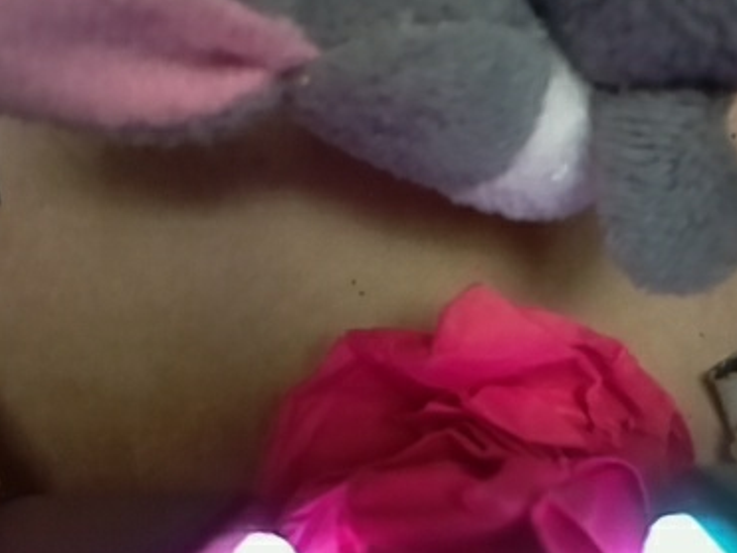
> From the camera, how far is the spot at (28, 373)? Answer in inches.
approx. 3.0in
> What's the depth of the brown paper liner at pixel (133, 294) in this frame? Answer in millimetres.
approx. 76mm
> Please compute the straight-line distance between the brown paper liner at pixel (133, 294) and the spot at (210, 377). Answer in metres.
approx. 0.013m
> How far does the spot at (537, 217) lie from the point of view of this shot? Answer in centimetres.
approx. 6.1cm
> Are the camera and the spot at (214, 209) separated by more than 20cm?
no
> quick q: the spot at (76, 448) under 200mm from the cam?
yes
